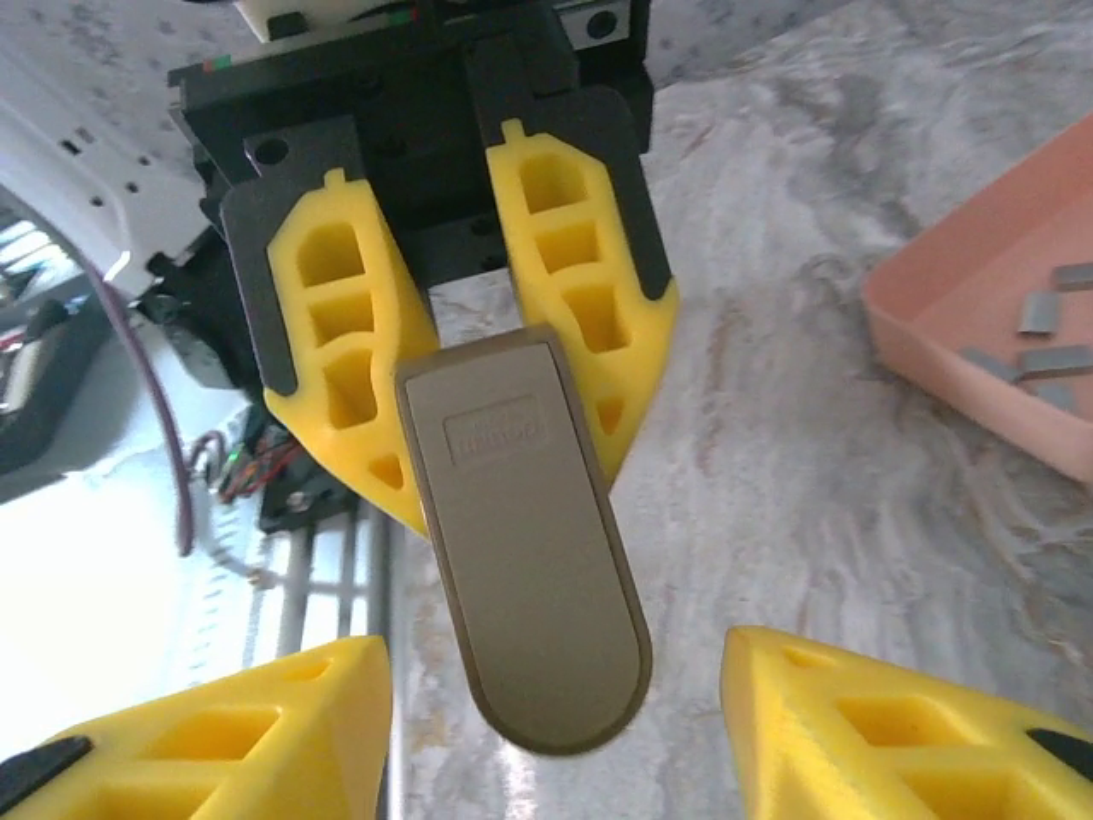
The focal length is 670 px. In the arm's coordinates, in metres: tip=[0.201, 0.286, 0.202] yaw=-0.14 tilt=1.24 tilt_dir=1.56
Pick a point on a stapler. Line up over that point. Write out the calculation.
Stapler: pixel (521, 530)
Where the gripper would land: (556, 663)
Error right in the image: about -0.001 m
Error up in the image: about 0.016 m
Image right, in the arm's axes = (cos(yaw), sin(yaw)) = (cos(-0.14), sin(-0.14)) = (0.990, -0.140)
Image up, in the arm's axes = (-sin(yaw), cos(yaw)) = (0.140, 0.990)
Move = error right * image right + error up * image up = -0.001 * (0.990, -0.140) + 0.016 * (0.140, 0.990) = (0.001, 0.016) m
New position = tip + move = (0.201, 0.286) + (0.001, 0.016) = (0.202, 0.302) m
Distance to move = sqrt(0.001^2 + 0.016^2) = 0.016 m
Already lined up (within 0.02 m)? 0.016 < 0.02, so yes
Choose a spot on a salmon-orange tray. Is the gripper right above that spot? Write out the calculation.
Salmon-orange tray: pixel (931, 351)
Where the gripper would land: (556, 663)
Error right in the image: about 0.120 m
Error up in the image: about 0.169 m
Image right, in the arm's axes = (cos(yaw), sin(yaw)) = (cos(-0.14), sin(-0.14)) = (0.990, -0.140)
Image up, in the arm's axes = (-sin(yaw), cos(yaw)) = (0.140, 0.990)
Move = error right * image right + error up * image up = 0.120 * (0.990, -0.140) + 0.169 * (0.140, 0.990) = (0.142, 0.151) m
New position = tip + move = (0.201, 0.286) + (0.142, 0.151) = (0.343, 0.437) m
Distance to move = sqrt(0.142^2 + 0.151^2) = 0.207 m
Lined up (within 0.02 m)? 0.207 >= 0.02, so no
